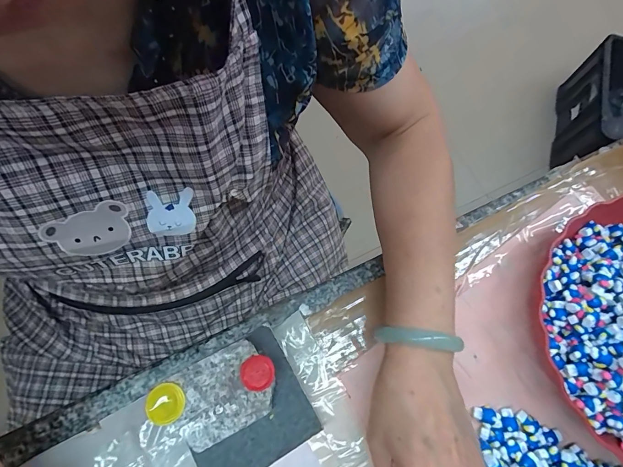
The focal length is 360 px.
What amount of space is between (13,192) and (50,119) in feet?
0.190

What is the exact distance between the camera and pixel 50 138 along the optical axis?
0.617 feet

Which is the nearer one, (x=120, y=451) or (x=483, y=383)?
(x=120, y=451)

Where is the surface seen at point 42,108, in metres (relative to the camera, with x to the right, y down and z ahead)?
(-0.131, -0.061, 0.173)

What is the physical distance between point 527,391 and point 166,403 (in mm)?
315

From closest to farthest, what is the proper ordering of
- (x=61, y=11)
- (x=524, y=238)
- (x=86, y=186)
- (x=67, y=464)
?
(x=61, y=11), (x=86, y=186), (x=67, y=464), (x=524, y=238)

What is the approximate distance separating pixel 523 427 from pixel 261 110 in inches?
13.38

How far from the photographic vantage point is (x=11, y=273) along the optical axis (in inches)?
9.82

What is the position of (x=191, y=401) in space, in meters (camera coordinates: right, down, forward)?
(-0.093, 0.130, 0.276)

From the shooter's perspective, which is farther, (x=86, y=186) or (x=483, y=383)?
(x=483, y=383)

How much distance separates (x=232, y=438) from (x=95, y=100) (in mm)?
258

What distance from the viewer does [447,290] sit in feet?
0.915

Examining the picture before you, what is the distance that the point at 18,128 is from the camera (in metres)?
0.178

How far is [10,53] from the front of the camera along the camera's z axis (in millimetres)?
171

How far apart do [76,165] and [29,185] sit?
27mm

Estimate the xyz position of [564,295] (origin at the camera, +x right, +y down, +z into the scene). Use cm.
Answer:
(23.2, 5.7, 32.6)

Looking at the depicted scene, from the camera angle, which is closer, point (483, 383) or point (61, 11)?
point (61, 11)

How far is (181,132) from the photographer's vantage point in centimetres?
20.9

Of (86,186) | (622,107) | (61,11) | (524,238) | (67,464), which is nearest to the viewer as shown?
(61,11)

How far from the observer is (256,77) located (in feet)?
0.741

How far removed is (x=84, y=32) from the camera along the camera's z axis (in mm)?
178

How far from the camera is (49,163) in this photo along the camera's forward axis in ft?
0.678

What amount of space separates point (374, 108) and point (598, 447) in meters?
0.359
